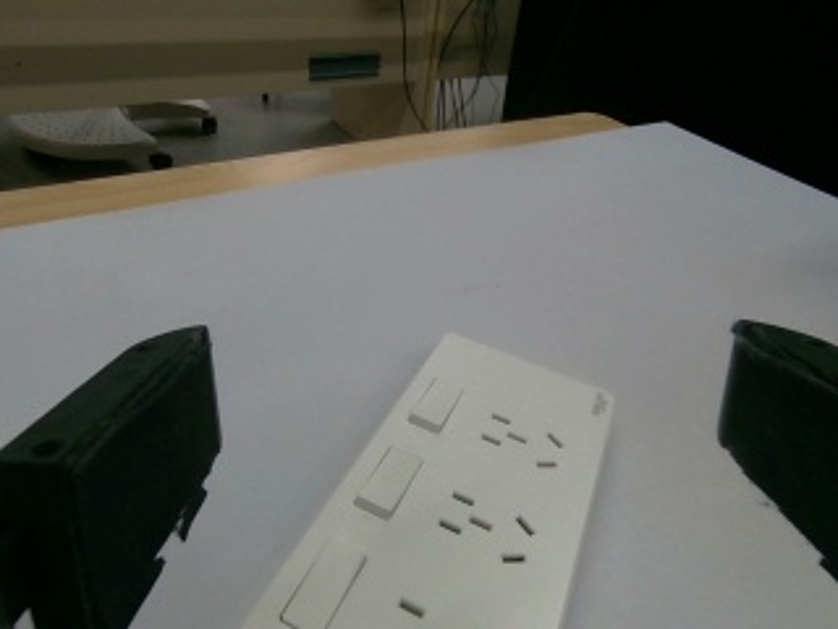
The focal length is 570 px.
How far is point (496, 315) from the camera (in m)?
0.33
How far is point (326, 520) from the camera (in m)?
0.19
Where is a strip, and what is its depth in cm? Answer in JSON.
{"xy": [456, 504], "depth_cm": 20.2}
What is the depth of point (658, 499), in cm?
24.4
